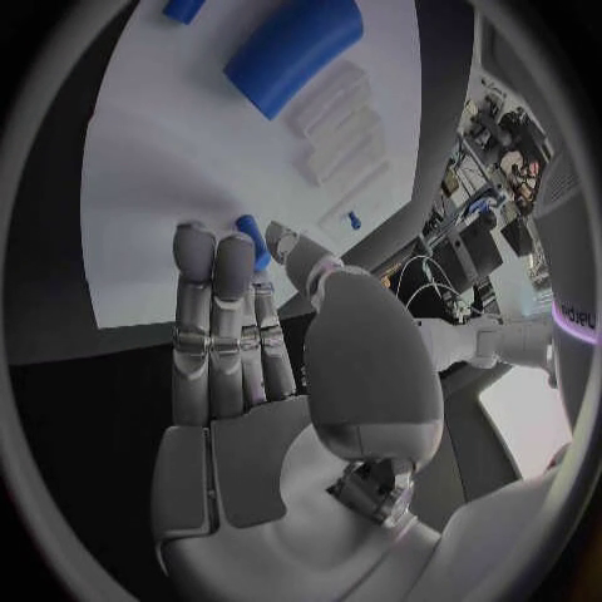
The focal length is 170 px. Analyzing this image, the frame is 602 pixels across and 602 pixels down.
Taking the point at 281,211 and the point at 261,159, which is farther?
the point at 281,211

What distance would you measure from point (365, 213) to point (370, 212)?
0.047 feet

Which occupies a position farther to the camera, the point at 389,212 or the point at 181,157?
the point at 389,212

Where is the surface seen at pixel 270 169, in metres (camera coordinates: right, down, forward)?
(-0.021, -0.082, 0.118)

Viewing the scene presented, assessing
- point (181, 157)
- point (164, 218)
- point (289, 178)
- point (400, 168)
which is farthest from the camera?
point (400, 168)

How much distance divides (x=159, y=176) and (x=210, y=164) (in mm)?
34

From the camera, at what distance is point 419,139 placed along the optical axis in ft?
0.483

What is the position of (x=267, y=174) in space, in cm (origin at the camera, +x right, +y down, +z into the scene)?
(-2.4, -8.0, 12.1)

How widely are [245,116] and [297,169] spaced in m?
0.063

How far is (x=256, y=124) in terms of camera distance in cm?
8.5

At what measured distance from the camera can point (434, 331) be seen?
352 mm

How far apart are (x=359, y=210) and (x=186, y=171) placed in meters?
0.218

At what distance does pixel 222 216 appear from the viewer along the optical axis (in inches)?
5.15

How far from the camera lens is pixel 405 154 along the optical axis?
16.1 cm

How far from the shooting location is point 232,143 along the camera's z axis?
87 millimetres

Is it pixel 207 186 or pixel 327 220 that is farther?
pixel 327 220

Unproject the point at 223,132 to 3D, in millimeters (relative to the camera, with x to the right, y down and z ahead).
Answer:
(-45, -82, 79)

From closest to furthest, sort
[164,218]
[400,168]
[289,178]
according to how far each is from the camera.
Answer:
[164,218]
[289,178]
[400,168]

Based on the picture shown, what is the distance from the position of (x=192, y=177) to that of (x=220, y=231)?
0.182 feet

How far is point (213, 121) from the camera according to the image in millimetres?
70

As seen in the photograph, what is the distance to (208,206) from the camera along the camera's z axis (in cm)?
11.5

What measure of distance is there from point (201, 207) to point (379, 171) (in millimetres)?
196

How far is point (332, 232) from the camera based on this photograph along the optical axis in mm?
248
